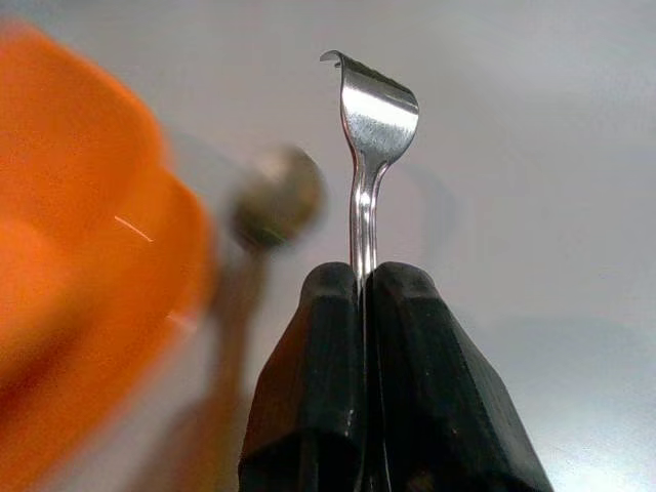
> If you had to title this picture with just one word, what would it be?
Cutlery
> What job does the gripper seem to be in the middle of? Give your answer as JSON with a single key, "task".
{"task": "picking up or moving a metal utensil"}
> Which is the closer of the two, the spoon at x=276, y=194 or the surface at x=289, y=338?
The surface at x=289, y=338
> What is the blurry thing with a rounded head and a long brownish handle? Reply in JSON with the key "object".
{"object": "spoon"}
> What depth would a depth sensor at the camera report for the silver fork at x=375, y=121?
Approximately 11.7 cm
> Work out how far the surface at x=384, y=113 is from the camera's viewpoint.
Approximately 11.9 cm
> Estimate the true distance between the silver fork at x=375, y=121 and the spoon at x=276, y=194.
Approximately 10.0 cm
